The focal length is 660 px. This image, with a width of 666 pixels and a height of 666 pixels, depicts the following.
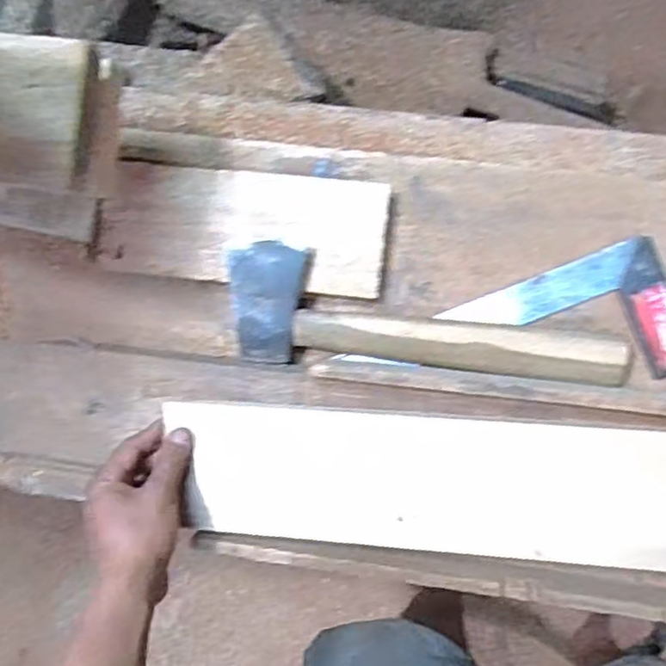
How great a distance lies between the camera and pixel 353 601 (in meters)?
1.218

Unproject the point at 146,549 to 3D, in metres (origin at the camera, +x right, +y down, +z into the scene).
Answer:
(-0.135, 0.157, 0.482)

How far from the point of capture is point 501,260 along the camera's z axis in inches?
24.34

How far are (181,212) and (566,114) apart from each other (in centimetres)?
77.6

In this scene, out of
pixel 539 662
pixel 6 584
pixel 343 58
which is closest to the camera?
pixel 343 58

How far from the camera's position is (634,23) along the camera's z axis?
145.6 cm

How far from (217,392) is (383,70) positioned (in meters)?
0.692

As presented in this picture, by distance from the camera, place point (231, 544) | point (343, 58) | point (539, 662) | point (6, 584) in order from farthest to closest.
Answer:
point (6, 584)
point (539, 662)
point (343, 58)
point (231, 544)

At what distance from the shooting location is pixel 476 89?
108.9 centimetres

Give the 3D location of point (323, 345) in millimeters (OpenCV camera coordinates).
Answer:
(-9, 11, 610)

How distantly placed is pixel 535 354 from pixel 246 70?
0.486 metres

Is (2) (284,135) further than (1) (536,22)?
No

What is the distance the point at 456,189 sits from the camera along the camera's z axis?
0.624 meters

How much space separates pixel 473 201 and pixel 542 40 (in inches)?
41.82

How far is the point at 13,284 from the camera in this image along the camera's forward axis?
682 mm

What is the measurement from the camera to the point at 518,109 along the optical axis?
111.5 cm

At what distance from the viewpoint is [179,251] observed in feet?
2.088

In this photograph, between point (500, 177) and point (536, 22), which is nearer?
point (500, 177)

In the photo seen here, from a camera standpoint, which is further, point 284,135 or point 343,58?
point 343,58

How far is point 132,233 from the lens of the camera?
0.641 meters

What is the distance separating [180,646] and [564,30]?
1.516m

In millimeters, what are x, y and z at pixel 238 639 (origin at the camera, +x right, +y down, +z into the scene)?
(-180, 587, 1271)

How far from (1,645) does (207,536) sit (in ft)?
3.549
